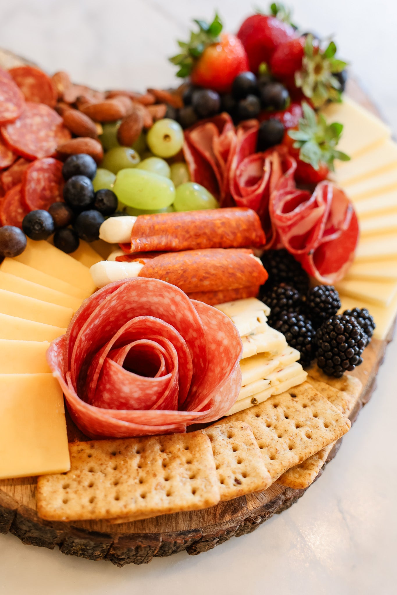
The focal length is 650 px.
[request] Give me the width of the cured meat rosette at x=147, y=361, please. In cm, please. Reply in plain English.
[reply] The span of the cured meat rosette at x=147, y=361 from edge to edge is 7.5 cm.
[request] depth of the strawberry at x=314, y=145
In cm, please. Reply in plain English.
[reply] Measured from the camera, the strawberry at x=314, y=145 is 34.4 cm away.
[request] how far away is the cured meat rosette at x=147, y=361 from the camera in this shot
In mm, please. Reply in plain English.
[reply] The cured meat rosette at x=147, y=361 is at a depth of 265 mm.
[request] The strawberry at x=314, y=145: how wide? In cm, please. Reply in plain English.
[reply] A grasp on the strawberry at x=314, y=145 requires a jaw opening of about 3.5 cm.
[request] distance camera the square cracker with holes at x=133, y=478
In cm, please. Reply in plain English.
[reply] Along the camera's viewing axis, the square cracker with holes at x=133, y=478 is 24.3 cm out.
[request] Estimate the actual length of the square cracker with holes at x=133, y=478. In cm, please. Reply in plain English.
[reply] The object referred to as the square cracker with holes at x=133, y=478 is roughly 6.7 cm long.
